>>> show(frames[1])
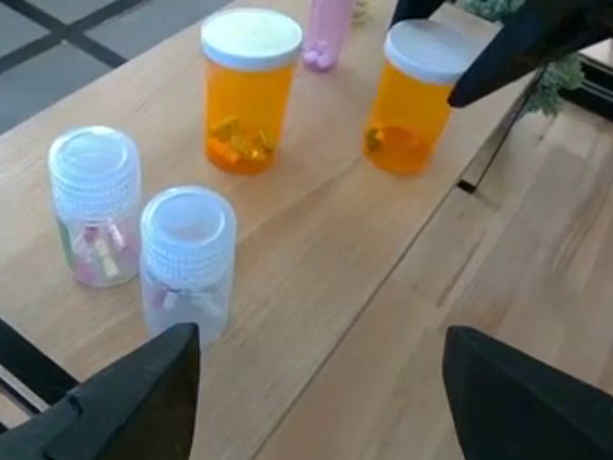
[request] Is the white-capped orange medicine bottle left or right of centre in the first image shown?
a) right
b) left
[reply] a
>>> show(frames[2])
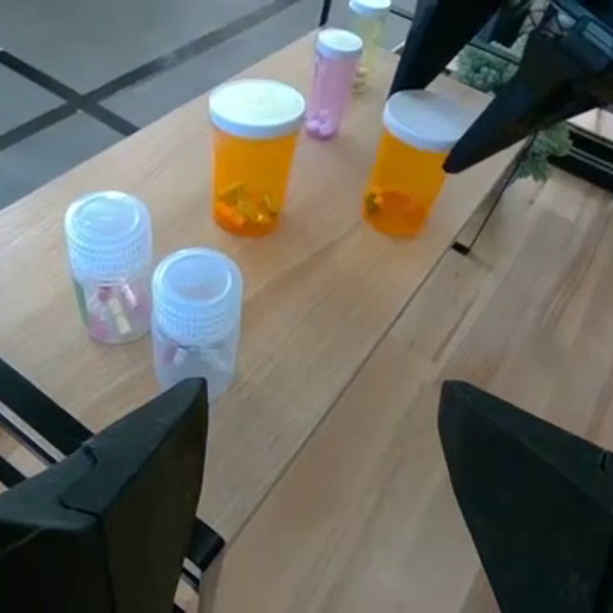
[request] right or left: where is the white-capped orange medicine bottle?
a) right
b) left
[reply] a
